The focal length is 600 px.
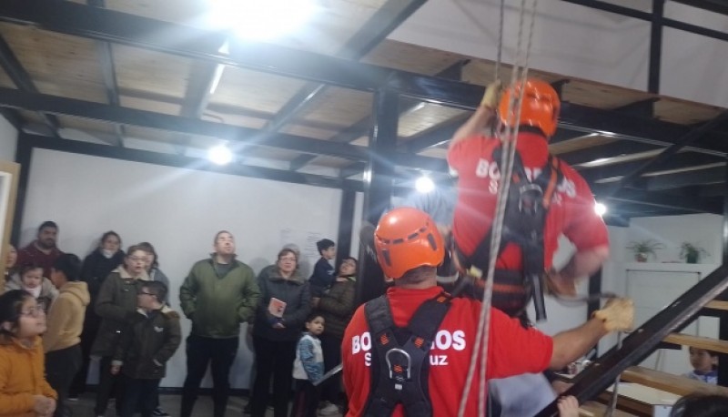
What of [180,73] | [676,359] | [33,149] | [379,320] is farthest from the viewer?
[676,359]

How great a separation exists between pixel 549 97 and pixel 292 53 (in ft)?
4.26

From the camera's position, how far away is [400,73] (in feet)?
10.0

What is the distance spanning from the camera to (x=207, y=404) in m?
6.66

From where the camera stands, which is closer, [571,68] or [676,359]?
[571,68]

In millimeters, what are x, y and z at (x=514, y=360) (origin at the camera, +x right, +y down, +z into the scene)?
(444, 446, 1770)

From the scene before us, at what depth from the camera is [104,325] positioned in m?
5.30

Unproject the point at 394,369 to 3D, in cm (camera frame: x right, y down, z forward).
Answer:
(9, 47, 176)

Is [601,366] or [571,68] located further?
[571,68]

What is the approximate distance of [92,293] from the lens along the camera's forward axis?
611 centimetres

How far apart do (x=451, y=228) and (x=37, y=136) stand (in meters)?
5.96

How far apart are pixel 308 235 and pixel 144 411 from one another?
3.22 m

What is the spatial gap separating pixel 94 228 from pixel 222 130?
2.62 meters

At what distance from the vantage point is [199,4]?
2.90 meters

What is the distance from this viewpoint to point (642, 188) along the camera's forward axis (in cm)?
671

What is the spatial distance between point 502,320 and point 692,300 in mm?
867

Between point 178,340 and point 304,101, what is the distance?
7.77 feet

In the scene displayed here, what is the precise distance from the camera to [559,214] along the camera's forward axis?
214 cm

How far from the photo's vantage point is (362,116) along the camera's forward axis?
16.7ft

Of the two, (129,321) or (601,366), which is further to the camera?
(129,321)

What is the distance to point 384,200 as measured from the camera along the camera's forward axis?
301cm

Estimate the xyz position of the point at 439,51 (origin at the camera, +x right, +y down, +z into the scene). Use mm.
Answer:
(407, -840, 3215)

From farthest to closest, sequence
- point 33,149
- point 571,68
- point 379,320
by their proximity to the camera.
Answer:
point 33,149 > point 571,68 > point 379,320
